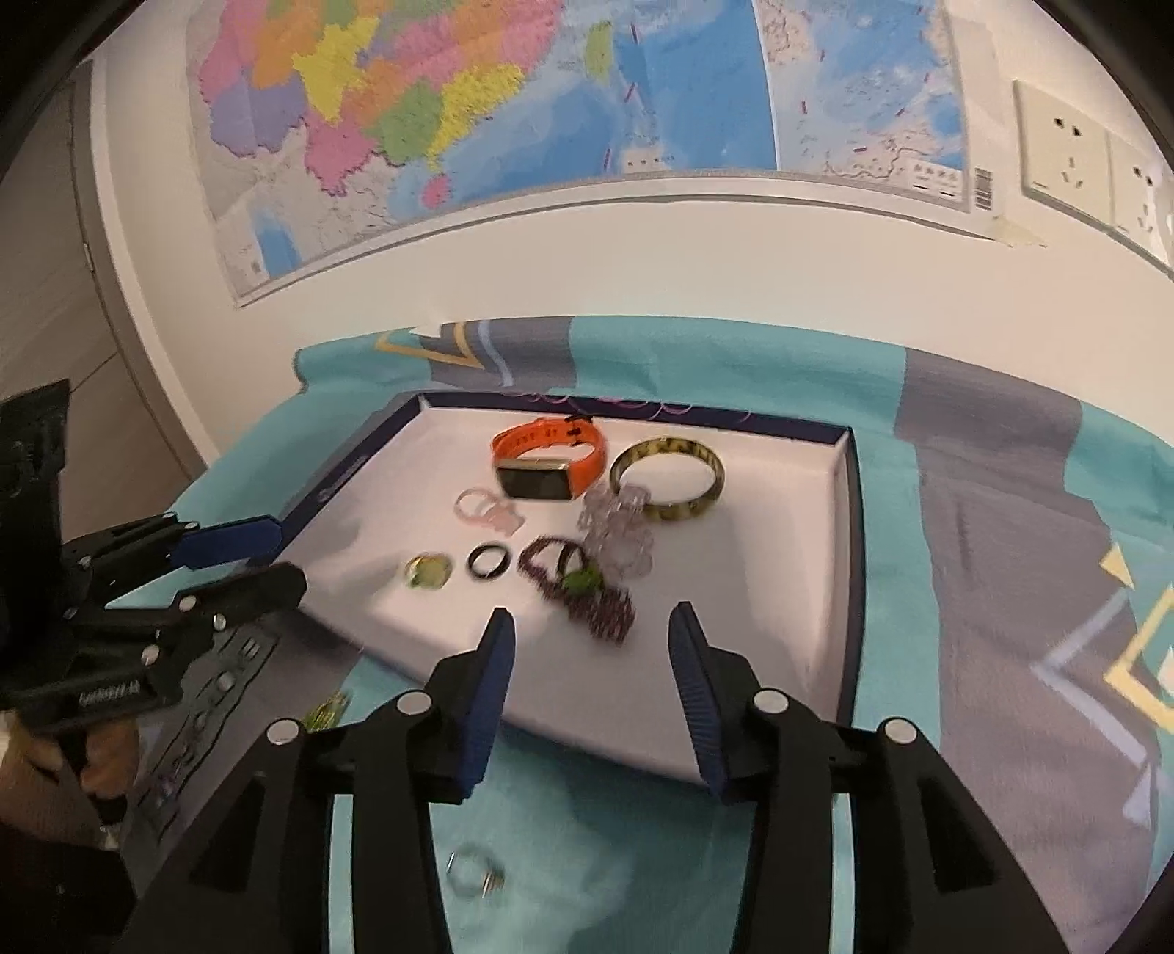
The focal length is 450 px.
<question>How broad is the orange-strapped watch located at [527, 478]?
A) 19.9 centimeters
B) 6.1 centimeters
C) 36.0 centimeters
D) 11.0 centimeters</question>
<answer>B) 6.1 centimeters</answer>
